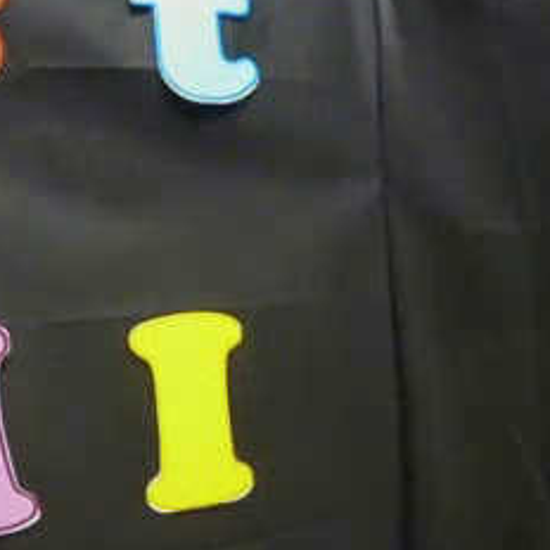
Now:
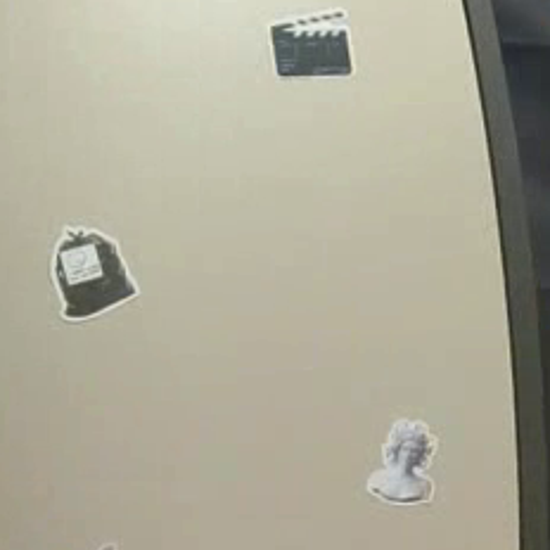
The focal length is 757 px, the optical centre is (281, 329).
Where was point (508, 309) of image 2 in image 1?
out of view
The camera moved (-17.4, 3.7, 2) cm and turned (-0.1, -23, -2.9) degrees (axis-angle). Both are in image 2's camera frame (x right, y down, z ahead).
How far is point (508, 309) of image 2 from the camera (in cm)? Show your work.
Same point in image 1: out of view, so can't triangulate
Depth by eye ≈ 36.0 cm
